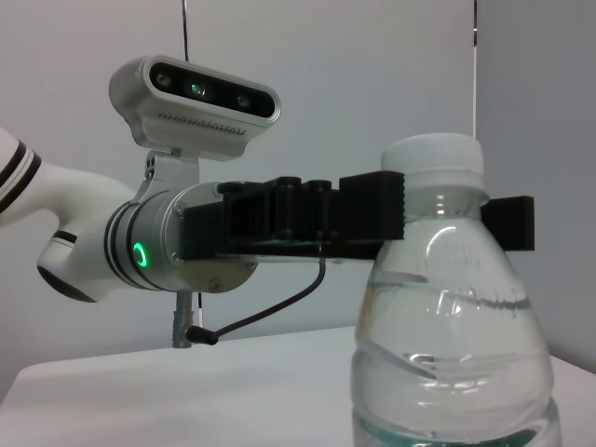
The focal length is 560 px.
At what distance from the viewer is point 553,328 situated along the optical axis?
0.685 metres

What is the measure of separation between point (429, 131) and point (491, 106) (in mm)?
87

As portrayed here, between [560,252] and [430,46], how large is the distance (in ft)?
1.074

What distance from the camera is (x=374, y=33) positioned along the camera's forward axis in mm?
762

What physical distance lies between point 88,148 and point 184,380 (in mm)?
305

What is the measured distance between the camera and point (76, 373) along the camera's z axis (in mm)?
654

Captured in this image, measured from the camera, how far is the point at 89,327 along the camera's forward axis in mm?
720

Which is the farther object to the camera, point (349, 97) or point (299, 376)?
point (349, 97)

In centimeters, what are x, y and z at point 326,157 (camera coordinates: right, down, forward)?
(3.0, -9.1, 76.7)

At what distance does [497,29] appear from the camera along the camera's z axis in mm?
750

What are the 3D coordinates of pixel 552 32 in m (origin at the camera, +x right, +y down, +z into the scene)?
(0.284, -0.221, 0.652)

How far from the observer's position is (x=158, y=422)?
52.3 centimetres

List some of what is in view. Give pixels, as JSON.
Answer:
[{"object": "bottle", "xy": [447, 354]}]

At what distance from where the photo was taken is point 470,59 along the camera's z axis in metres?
0.799

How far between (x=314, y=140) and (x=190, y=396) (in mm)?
365

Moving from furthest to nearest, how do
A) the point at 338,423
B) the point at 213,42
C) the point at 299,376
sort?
the point at 213,42, the point at 299,376, the point at 338,423

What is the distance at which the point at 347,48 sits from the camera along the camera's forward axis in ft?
2.479

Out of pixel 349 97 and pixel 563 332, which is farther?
pixel 349 97
